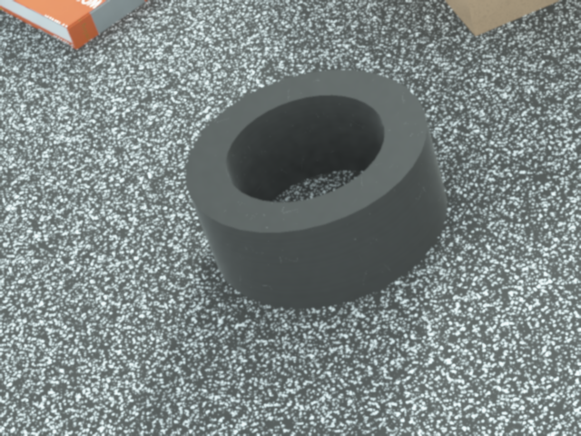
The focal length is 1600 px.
What's the distance to the spot at pixel (238, 351) from the camera position? (Unit: centimetres)
Answer: 71.9 cm
the depth at the spot at pixel (349, 84)? (Unit: centimetres)
Answer: 76.6 cm
Of the spot at pixel (332, 199) and the spot at pixel (501, 66), which sits deeper in the scene?
Answer: the spot at pixel (501, 66)
Is the spot at pixel (406, 205) nearer to the point the photo was taken from than the spot at pixel (352, 29)? Return a boolean.
Answer: true
Give an estimate of the distance between the spot at pixel (332, 199) and the spot at pixel (406, 205). (Unit: centimetres)
Answer: 3.4 cm
Quick one: depth of the spot at pixel (229, 114)? (Unit: centimetres)
Answer: 77.3 cm
